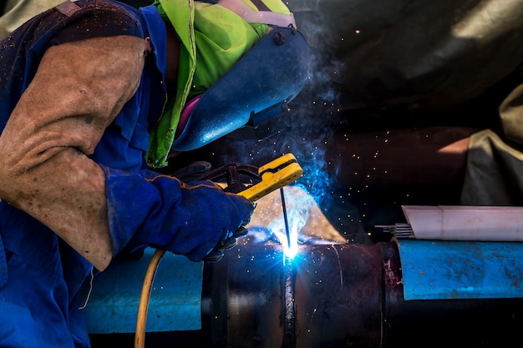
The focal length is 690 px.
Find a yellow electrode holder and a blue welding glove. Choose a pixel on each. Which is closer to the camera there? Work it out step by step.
Yellow electrode holder: at (274, 177), depth ~ 128.6 cm
Blue welding glove: at (172, 214), depth ~ 113.6 cm
Comparison: 113.6 < 128.6
Closer to the camera: blue welding glove
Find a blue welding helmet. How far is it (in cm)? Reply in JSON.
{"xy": [248, 91], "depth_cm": 129.8}
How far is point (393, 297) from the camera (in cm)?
137.5
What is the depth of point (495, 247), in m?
1.434
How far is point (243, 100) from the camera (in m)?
1.312
